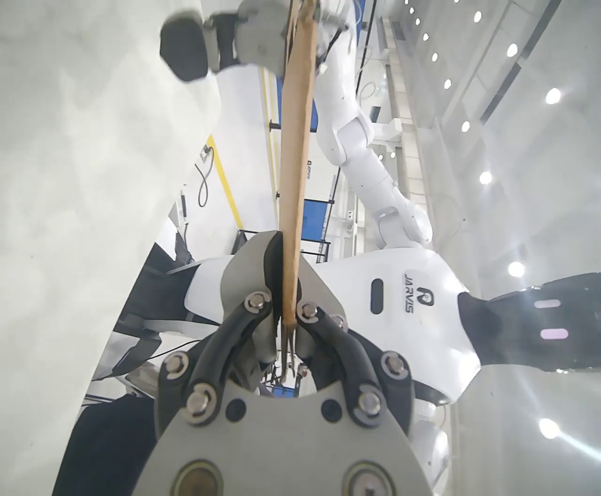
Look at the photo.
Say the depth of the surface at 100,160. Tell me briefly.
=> That's 0.300 meters.
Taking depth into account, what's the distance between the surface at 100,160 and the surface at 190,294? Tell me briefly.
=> My estimate is 0.355 meters.
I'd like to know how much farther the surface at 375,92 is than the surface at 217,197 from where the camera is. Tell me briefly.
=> That's about 3.374 meters.
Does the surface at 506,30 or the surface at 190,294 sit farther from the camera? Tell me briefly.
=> Probably the surface at 506,30.
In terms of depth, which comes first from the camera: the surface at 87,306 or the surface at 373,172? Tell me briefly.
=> That's the surface at 87,306.
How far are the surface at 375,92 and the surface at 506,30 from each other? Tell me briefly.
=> 2.677 meters
